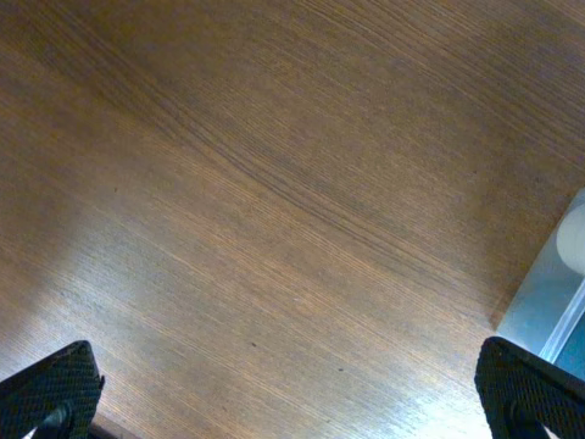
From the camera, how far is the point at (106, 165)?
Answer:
39 centimeters
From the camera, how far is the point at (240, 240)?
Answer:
39 centimeters
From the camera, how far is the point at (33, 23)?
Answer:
39 centimeters
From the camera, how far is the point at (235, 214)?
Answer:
39 centimeters
